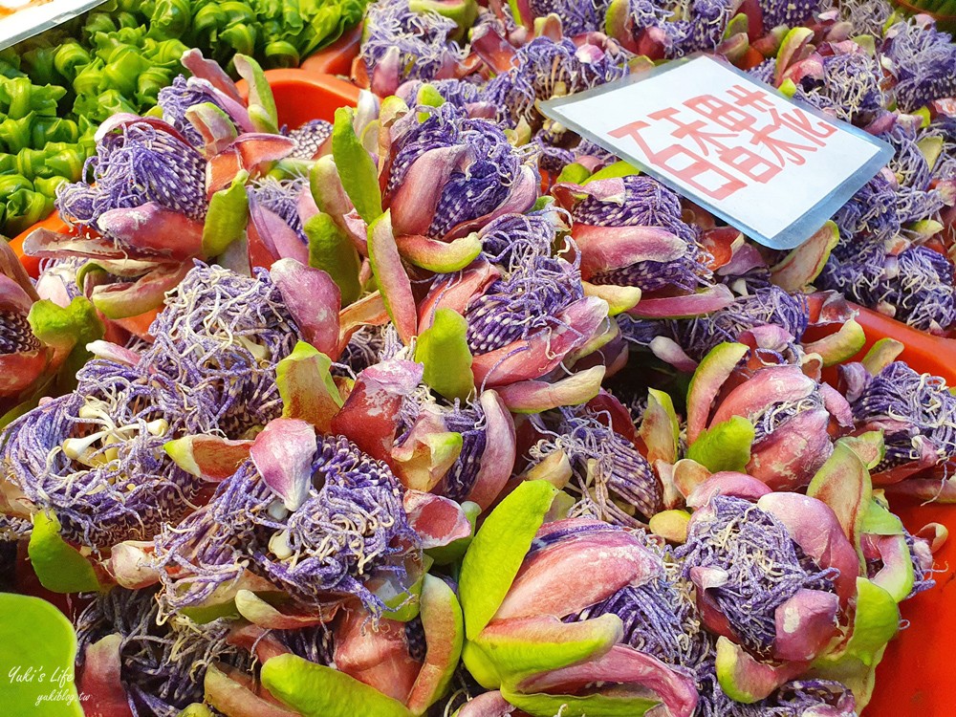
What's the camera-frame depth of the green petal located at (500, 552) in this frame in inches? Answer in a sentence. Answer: The depth at the green petal located at (500, 552) is 12.1 in.
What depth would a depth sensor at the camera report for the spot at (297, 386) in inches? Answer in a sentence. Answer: Along the camera's viewing axis, the spot at (297, 386) is 11.5 in out.
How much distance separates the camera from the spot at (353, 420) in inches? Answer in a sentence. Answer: The depth at the spot at (353, 420) is 11.6 in.
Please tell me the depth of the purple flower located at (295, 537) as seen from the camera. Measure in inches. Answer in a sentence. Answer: The purple flower located at (295, 537) appears at a camera distance of 11.0 in.
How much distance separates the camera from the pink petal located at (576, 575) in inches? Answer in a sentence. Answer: The pink petal located at (576, 575) has a depth from the camera of 11.9 in.
